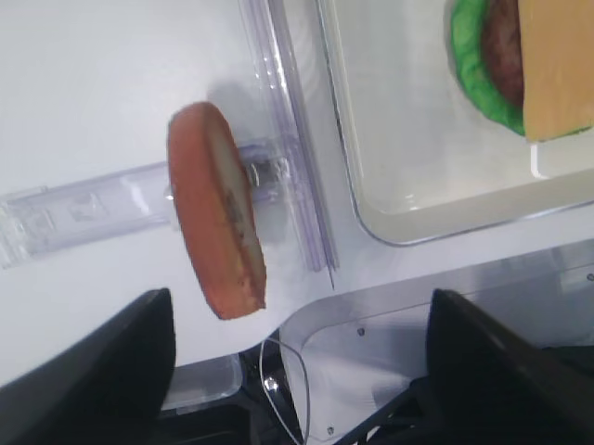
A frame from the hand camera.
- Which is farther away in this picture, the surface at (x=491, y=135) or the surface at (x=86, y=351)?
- The surface at (x=491, y=135)
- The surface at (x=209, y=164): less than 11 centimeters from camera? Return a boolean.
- False
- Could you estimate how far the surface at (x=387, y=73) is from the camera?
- 24 centimeters
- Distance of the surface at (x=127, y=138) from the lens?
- 25 centimeters
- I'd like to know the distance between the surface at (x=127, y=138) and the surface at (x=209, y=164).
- 10 centimeters
